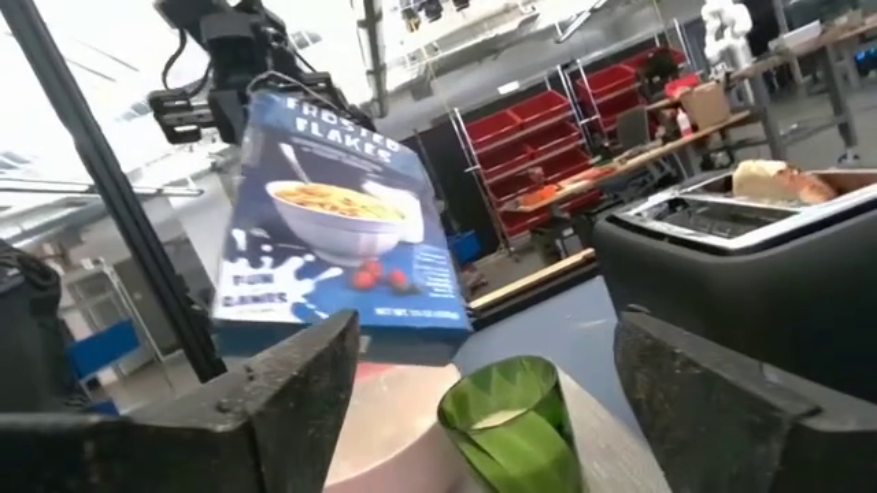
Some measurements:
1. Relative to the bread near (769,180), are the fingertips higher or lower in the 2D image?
lower
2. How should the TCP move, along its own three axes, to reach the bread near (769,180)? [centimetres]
right by 17.8 centimeters; up by 0.4 centimeters; forward by 15.5 centimeters
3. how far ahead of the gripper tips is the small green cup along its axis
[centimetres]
13.1 centimeters
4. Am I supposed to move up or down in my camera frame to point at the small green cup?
down
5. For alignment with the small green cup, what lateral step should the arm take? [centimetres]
right by 3.8 centimeters
